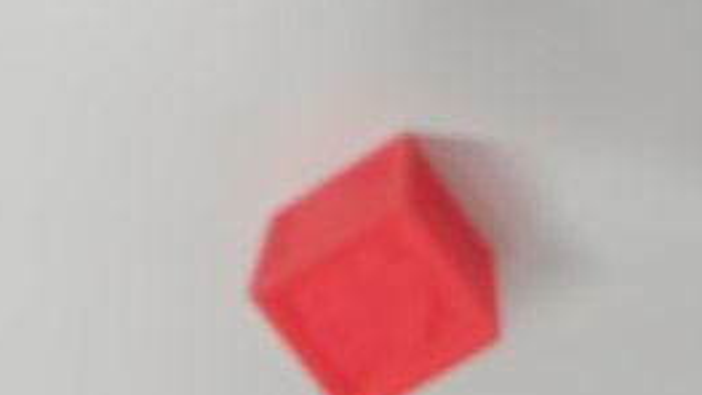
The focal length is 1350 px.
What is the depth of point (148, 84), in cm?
43.0
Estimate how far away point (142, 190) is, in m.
0.44
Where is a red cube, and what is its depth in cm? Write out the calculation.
Pixel: (372, 281)
Edges: (318, 190), (435, 375)
Span in the image = sqrt((435 - 318)^2 + (375 - 190)^2) = 219 px
True span: about 6.9 cm
Distance = focal length * true span / span in the image = 1350 * 6.9 / 219 = 42.5 cm
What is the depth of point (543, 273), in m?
0.45
